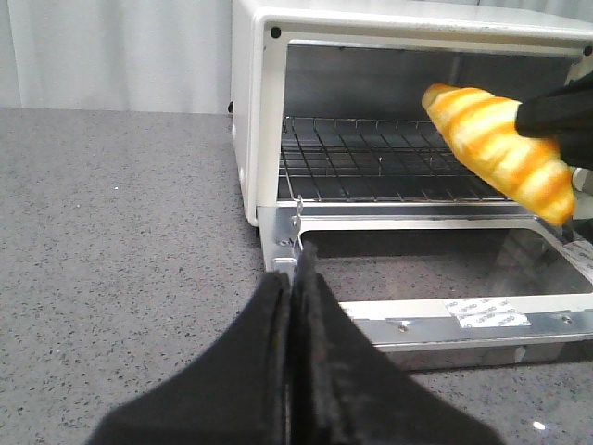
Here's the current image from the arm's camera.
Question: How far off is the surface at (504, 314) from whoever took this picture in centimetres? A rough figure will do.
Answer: 31 cm

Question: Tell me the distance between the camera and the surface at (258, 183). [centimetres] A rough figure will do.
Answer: 39 cm

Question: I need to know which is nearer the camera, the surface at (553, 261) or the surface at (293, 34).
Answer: the surface at (293, 34)

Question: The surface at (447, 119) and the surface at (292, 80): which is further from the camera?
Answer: the surface at (292, 80)

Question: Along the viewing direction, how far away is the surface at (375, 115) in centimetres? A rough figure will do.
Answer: 62 cm

